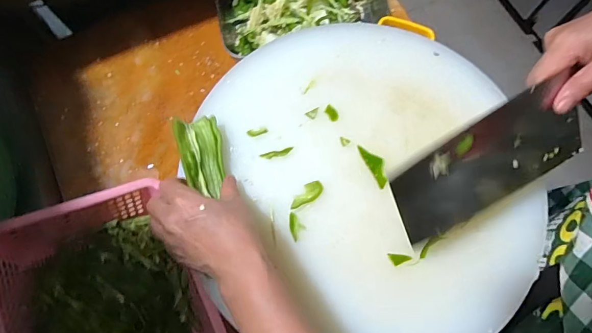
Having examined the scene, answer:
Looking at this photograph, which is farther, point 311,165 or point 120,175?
point 120,175

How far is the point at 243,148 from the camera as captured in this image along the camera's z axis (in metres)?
0.42

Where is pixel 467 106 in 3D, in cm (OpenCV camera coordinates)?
(19.7, -6.9, 42.7)

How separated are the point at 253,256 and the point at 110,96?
37.2cm

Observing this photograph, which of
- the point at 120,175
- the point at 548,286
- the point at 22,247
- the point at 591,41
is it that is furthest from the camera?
the point at 120,175

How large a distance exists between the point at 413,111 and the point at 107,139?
0.41 m

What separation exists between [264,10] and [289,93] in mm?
196

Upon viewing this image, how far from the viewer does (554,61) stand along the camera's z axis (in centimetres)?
33.5

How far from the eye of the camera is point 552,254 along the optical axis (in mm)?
369

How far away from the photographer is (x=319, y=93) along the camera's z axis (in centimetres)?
44.5

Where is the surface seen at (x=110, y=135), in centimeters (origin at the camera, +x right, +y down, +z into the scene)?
(-26.0, -4.4, 52.2)

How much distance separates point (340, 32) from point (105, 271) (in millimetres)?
387

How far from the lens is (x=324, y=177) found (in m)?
0.42

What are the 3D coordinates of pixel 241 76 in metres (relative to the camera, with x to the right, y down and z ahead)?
(-0.066, -0.109, 0.450)

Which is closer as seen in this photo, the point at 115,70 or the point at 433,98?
the point at 433,98

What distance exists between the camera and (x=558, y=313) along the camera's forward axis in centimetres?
33.6

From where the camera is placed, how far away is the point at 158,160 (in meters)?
0.52

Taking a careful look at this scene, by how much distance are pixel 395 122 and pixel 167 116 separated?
0.31 m

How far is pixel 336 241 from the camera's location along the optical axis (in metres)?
0.40

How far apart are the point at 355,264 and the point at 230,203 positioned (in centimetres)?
15.3

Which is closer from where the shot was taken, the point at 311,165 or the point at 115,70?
the point at 311,165

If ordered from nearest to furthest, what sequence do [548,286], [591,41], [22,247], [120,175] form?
[591,41] < [548,286] < [22,247] < [120,175]

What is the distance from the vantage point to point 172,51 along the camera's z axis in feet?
1.84
